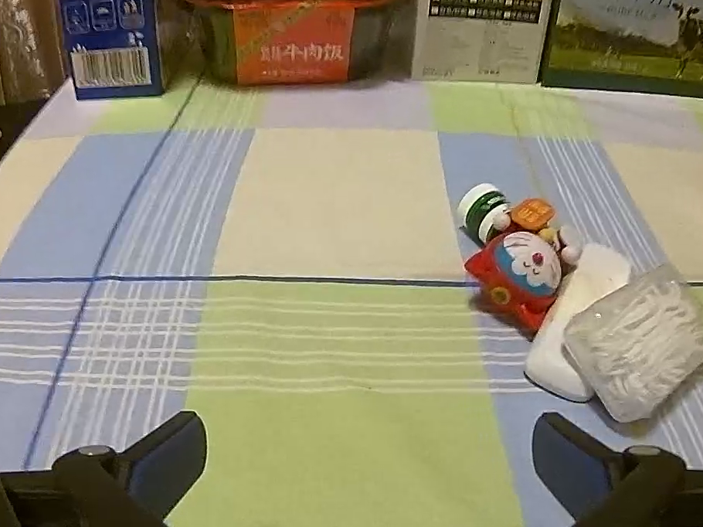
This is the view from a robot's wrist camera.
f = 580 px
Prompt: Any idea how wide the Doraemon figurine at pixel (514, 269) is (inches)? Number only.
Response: 1.8

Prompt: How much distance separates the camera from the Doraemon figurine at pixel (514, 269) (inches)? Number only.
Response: 11.0

